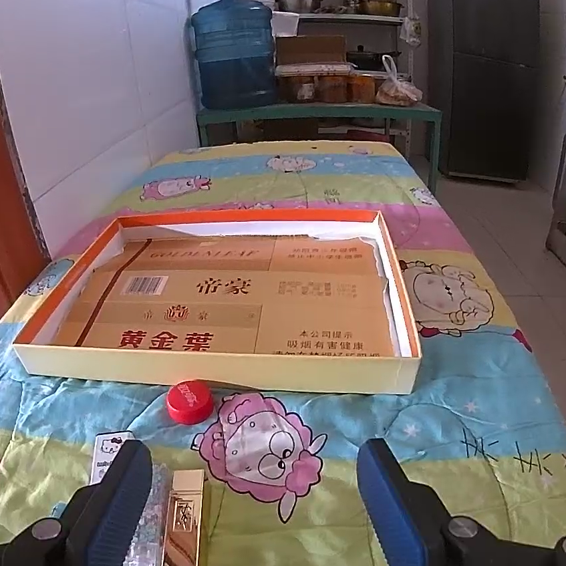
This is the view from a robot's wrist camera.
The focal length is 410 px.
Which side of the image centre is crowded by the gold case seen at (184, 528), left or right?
left
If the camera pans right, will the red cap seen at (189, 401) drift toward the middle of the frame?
no
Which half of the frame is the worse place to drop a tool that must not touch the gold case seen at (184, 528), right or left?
left
